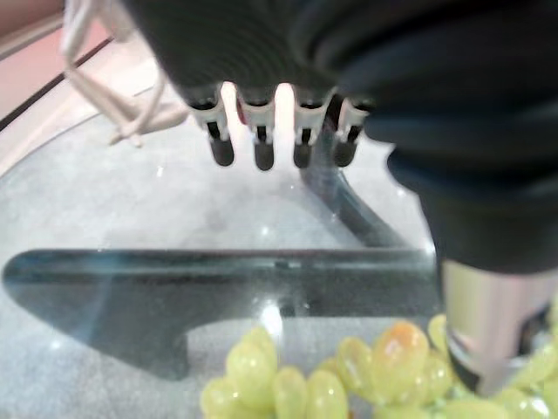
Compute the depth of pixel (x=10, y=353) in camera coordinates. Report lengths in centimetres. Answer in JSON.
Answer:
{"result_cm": 19.6}
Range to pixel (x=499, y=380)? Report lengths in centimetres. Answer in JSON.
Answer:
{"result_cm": 7.9}
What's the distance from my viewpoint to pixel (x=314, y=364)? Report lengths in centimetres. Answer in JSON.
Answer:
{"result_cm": 16.7}
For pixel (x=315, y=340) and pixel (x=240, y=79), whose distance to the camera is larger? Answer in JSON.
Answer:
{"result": "pixel (x=315, y=340)"}
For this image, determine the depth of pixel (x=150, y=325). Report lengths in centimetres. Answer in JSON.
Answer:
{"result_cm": 20.0}
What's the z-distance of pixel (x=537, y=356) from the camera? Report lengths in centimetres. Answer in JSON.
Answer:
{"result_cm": 12.2}
